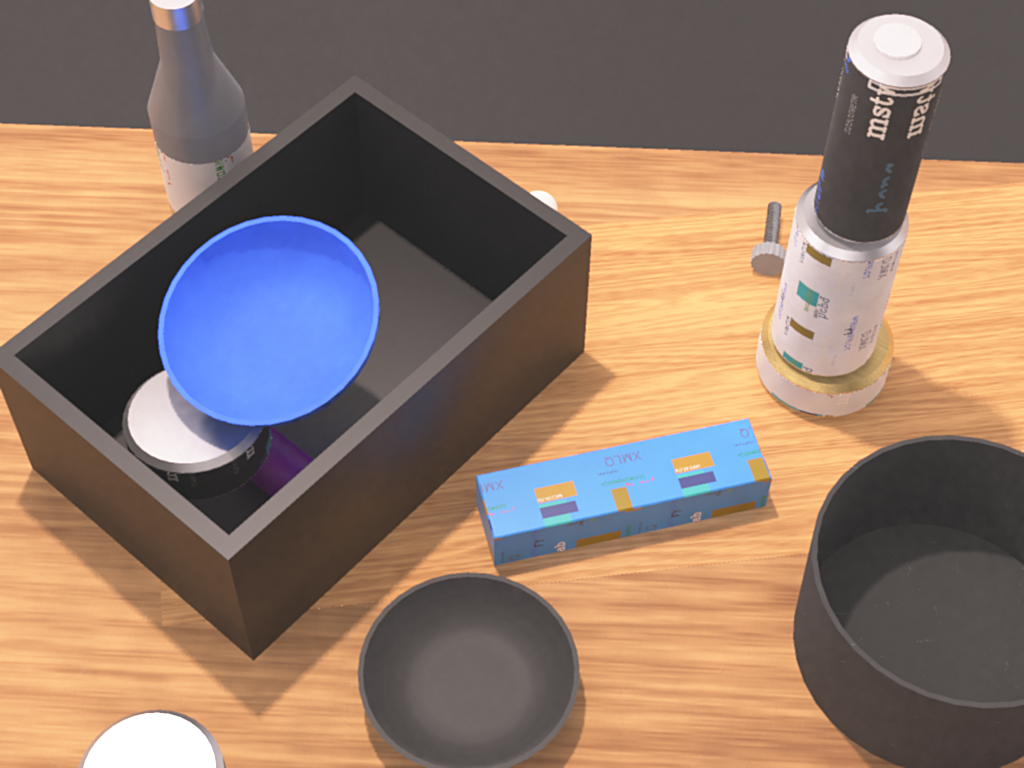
1. I need to know: is the coin at (897,41) over 50 centimetres from the camera?
yep
2. i need the depth for the bolt at (770,249)
Use a full sentence.
The scene depth at the bolt at (770,249) is 119.9 centimetres.
3. Between the can at (879,132) and the surface at (72,82), how much farther out is the latter? Use a full sentence.
The extra depth of the surface at (72,82) over the can at (879,132) is 133.1 centimetres.
4. how far apart the can at (879,132) and the bolt at (770,249)
Use a full sentence.
A straight line from the can at (879,132) to the bolt at (770,249) would be 25.4 centimetres long.
